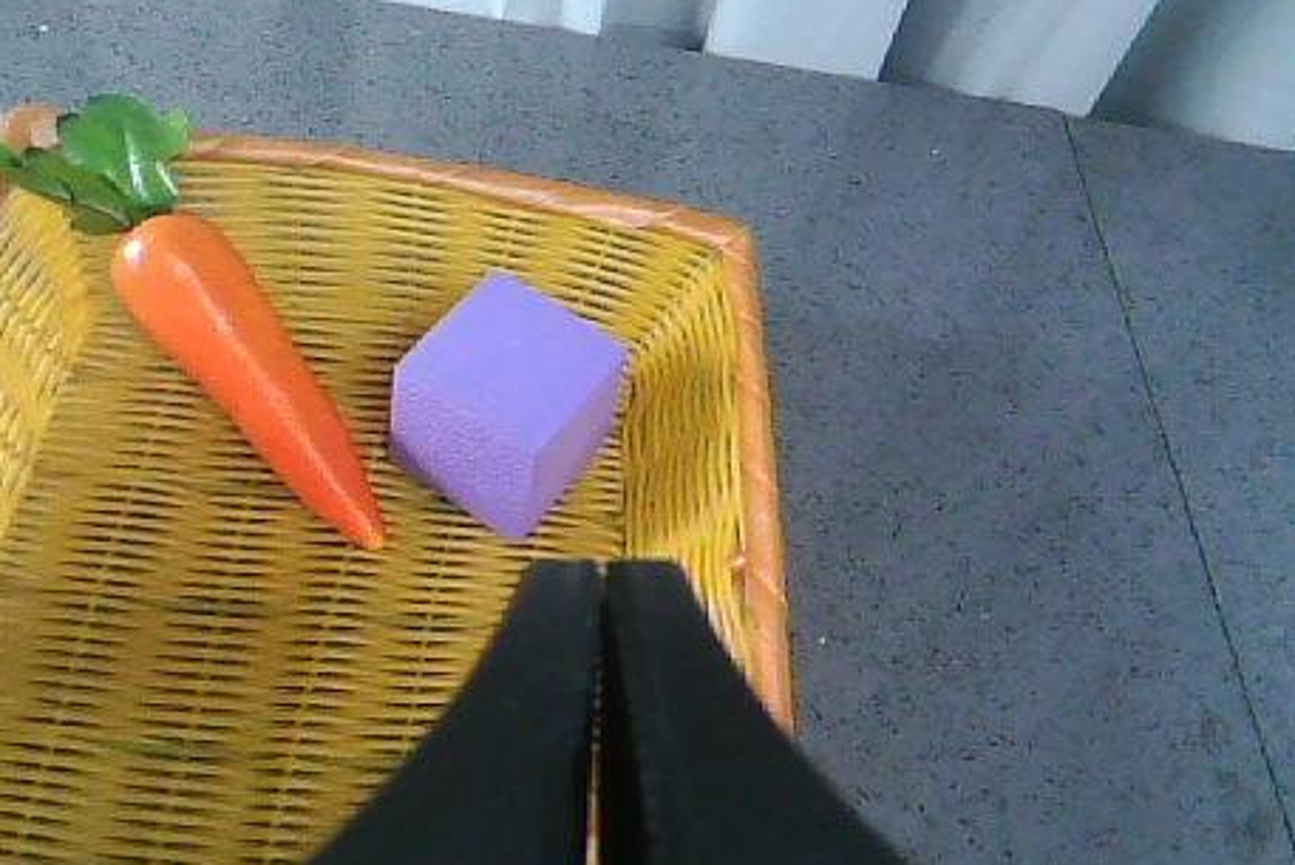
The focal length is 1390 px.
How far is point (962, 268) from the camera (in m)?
0.664
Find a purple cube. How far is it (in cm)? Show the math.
Pixel: (505, 389)
Endpoints: (442, 490), (566, 307)
Apparent size = sqrt((566 - 442)**2 + (490 - 307)**2) = 221 px
Physical size ~ 7.9 cm
Distance from the camera = focal length * physical size / apparent size = 1390 * 7.9 / 221 = 49.7 cm
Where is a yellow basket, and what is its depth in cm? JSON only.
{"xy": [63, 667], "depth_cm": 44.5}
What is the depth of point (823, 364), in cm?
60.8
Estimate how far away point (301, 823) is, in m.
0.429
